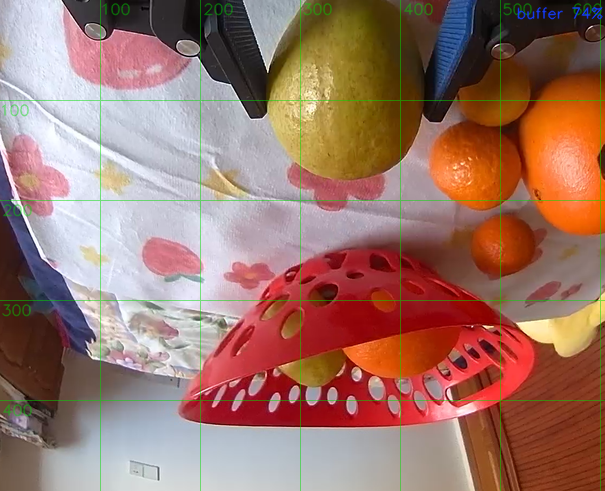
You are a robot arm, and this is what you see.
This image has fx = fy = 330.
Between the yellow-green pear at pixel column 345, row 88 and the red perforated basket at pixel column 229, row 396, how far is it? 24.6 cm
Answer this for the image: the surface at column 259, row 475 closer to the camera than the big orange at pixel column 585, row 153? no
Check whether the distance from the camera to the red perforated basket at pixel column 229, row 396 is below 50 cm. yes
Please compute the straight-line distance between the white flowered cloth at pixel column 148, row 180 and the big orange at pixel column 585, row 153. 21.8 cm
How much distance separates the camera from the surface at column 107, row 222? 20.0 cm
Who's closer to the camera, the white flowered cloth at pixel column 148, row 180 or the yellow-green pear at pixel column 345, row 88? the yellow-green pear
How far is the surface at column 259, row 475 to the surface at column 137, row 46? 196.3 cm
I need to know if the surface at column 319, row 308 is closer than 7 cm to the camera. no
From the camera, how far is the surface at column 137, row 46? 11.6 cm
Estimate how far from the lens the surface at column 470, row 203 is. 13.8 cm
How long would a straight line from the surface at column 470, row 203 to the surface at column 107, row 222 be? 22.0 cm
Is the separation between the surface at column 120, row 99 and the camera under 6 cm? no
